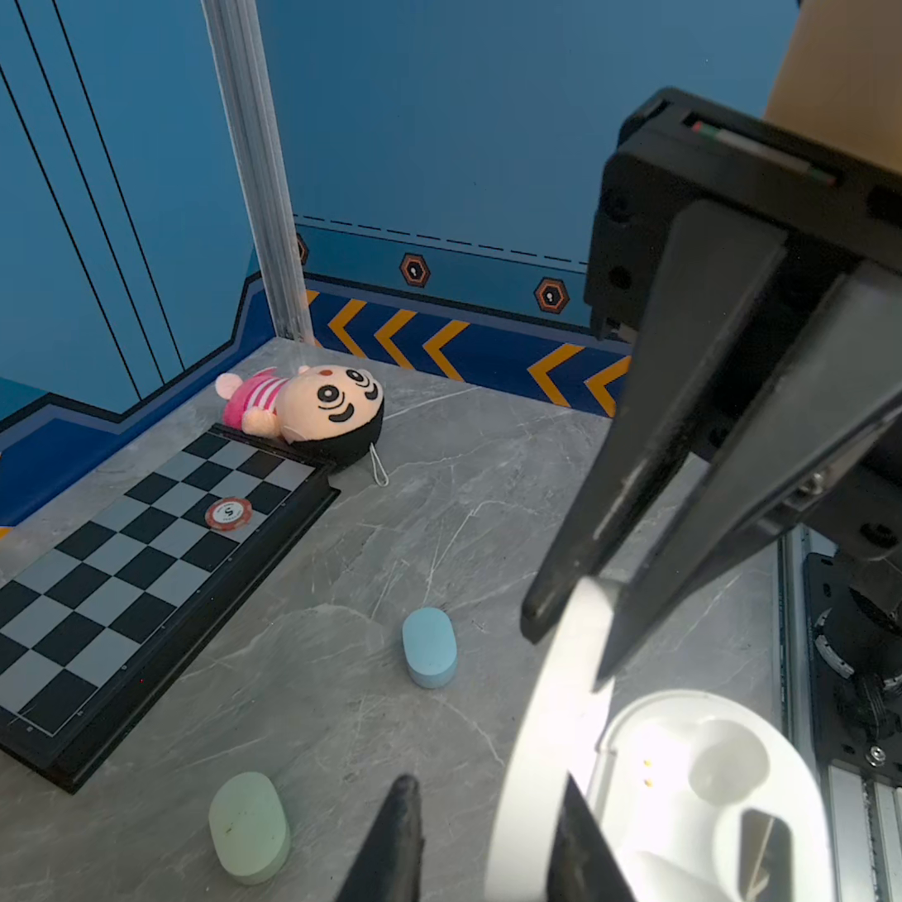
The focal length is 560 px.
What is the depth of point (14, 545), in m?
0.54
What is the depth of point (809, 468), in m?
0.09
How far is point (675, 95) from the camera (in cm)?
12.1
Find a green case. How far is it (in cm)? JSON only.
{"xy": [249, 829], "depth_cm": 33.8}
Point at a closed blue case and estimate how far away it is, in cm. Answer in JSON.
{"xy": [429, 647], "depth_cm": 43.2}
